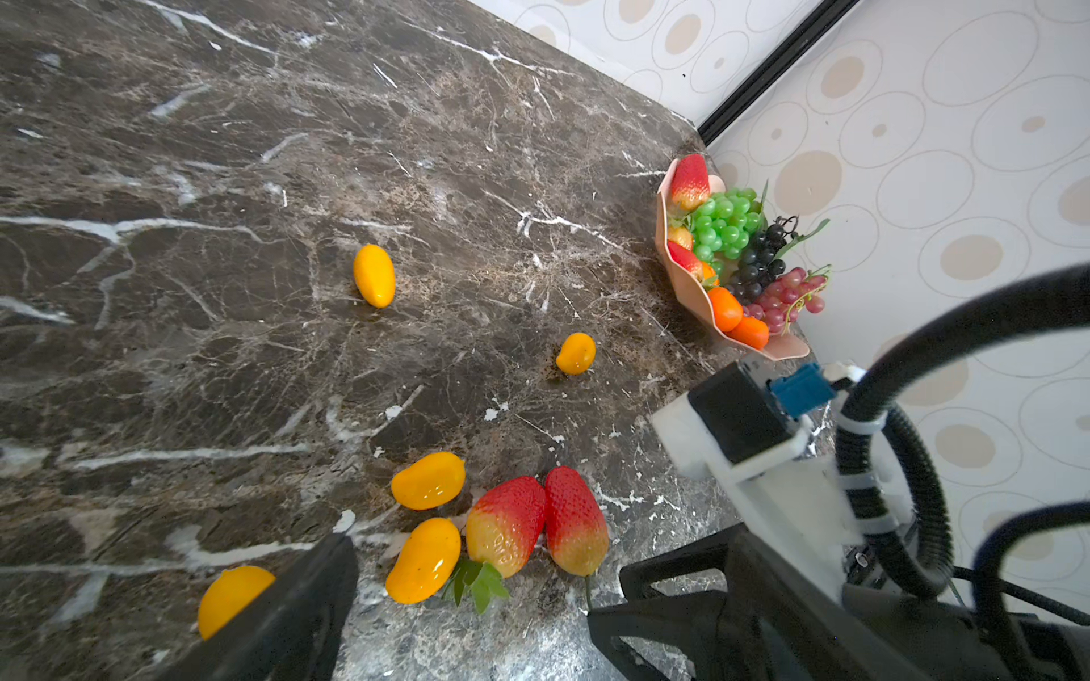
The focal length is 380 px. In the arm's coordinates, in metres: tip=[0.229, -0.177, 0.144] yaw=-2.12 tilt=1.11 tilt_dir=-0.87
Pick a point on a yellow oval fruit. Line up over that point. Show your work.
Yellow oval fruit: at (422, 571)
Where the gripper would land: (399, 575)
Error right in the picture: about 0.009 m
Error up in the picture: about 0.002 m
Picture right, in the arm's axes = (cos(yaw), sin(yaw)) = (cos(-2.12), sin(-2.12)) = (-0.522, -0.853)
Picture up, in the arm's axes = (-sin(yaw), cos(yaw)) = (0.853, -0.522)
Move = error right * picture right + error up * picture up = 0.009 * (-0.522, -0.853) + 0.002 * (0.853, -0.522) = (-0.003, -0.009) m
New position = tip + move = (0.229, -0.177) + (-0.003, -0.009) = (0.226, -0.186) m
Distance to move = sqrt((-0.003)^2 + (-0.009)^2) = 0.009 m
Already lined up (within 0.02 m)? 0.009 < 0.02, so yes
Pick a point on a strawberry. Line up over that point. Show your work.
Strawberry: at (577, 530)
Where the gripper would land: (399, 575)
Error right in the picture: about 0.098 m
Error up in the picture: about 0.022 m
Picture right, in the arm's axes = (cos(yaw), sin(yaw)) = (cos(-2.12), sin(-2.12)) = (-0.522, -0.853)
Picture up, in the arm's axes = (-sin(yaw), cos(yaw)) = (0.853, -0.522)
Move = error right * picture right + error up * picture up = 0.098 * (-0.522, -0.853) + 0.022 * (0.853, -0.522) = (-0.032, -0.095) m
New position = tip + move = (0.229, -0.177) + (-0.032, -0.095) = (0.197, -0.272) m
Distance to move = sqrt((-0.032)^2 + (-0.095)^2) = 0.100 m
Already lined up (within 0.02 m)? 0.100 >= 0.02, so no
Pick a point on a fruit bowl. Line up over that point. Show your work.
Fruit bowl: at (785, 346)
Where the gripper would land: (399, 575)
Error right in the picture: about 0.377 m
Error up in the picture: about 0.212 m
Picture right, in the arm's axes = (cos(yaw), sin(yaw)) = (cos(-2.12), sin(-2.12)) = (-0.522, -0.853)
Picture up, in the arm's axes = (-sin(yaw), cos(yaw)) = (0.853, -0.522)
Move = error right * picture right + error up * picture up = 0.377 * (-0.522, -0.853) + 0.212 * (0.853, -0.522) = (-0.016, -0.432) m
New position = tip + move = (0.229, -0.177) + (-0.016, -0.432) = (0.213, -0.609) m
Distance to move = sqrt((-0.016)^2 + (-0.432)^2) = 0.432 m
Already lined up (within 0.02 m)? 0.432 >= 0.02, so no
